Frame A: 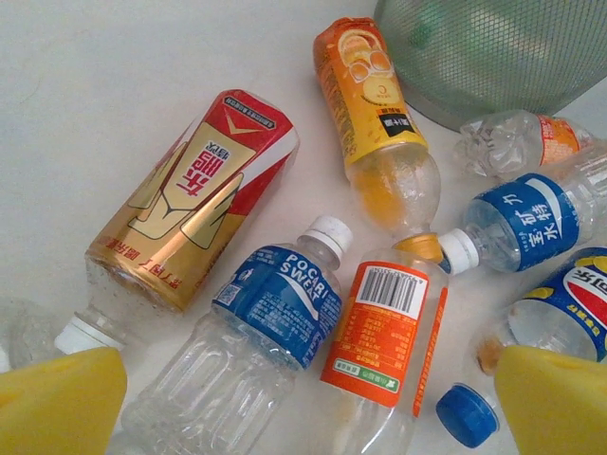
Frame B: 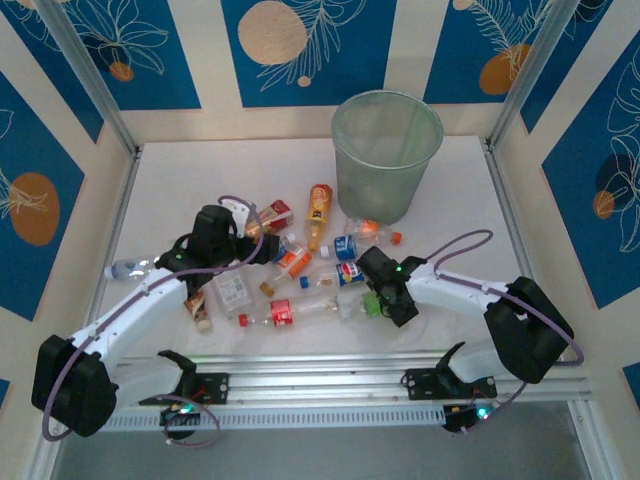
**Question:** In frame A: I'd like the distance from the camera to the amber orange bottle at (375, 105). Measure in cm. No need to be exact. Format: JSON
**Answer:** {"answer_cm": 27}

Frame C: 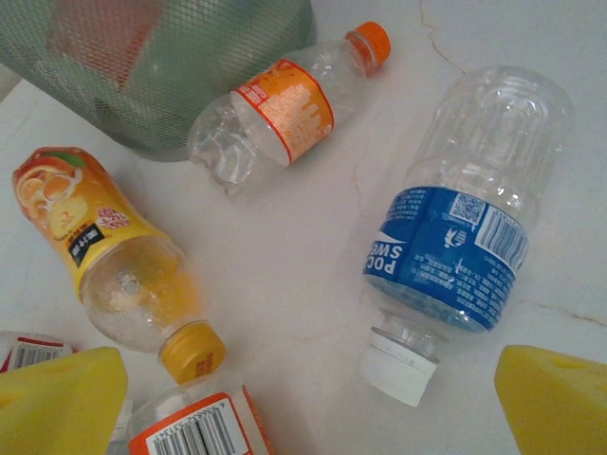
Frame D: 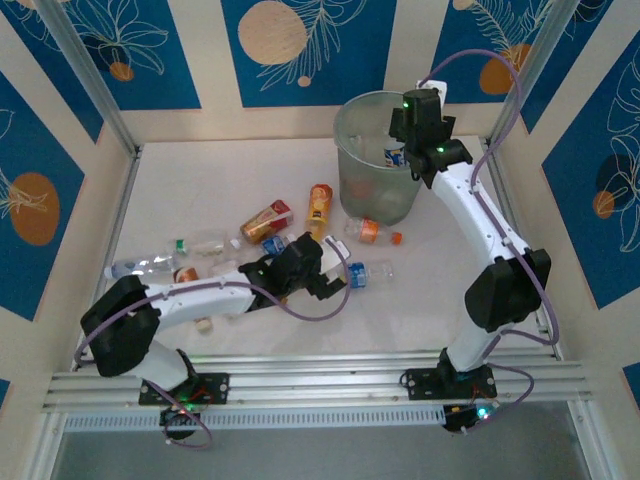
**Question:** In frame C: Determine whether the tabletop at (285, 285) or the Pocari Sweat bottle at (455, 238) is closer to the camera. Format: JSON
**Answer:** {"answer": "Pocari Sweat bottle"}

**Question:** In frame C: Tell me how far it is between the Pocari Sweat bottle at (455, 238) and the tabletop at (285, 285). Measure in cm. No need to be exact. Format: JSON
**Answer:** {"answer_cm": 11}

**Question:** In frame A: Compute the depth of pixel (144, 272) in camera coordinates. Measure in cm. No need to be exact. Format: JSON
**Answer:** {"answer_cm": 19}

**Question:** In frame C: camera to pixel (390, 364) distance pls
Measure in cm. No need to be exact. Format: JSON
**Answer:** {"answer_cm": 15}

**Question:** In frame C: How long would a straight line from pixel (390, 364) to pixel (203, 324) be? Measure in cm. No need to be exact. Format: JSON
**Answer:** {"answer_cm": 10}

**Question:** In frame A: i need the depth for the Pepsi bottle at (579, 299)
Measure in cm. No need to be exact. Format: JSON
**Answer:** {"answer_cm": 23}

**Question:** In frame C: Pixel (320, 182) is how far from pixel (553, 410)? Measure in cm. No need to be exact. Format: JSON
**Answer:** {"answer_cm": 20}

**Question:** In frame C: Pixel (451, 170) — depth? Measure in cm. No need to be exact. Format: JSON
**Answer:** {"answer_cm": 17}

